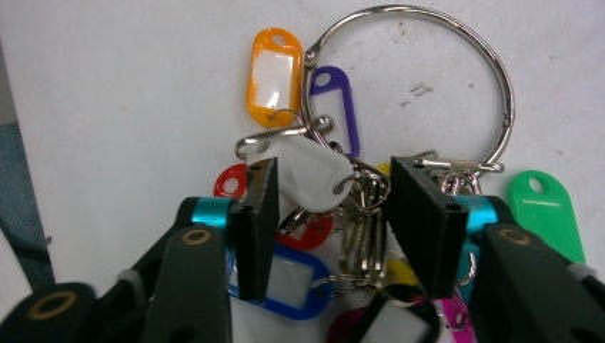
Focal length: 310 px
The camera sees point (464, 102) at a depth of 12.8 centimetres.
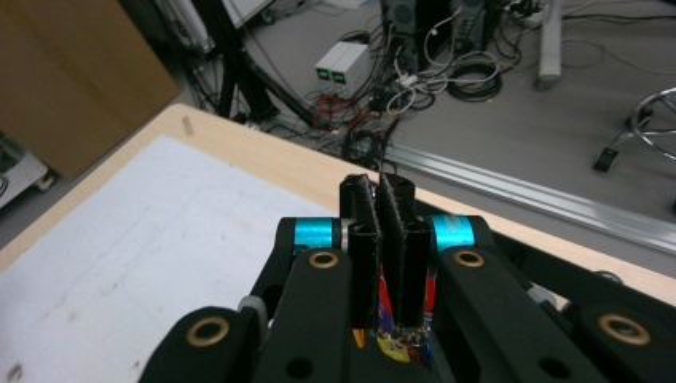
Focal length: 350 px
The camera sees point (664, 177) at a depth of 102.7 centimetres.
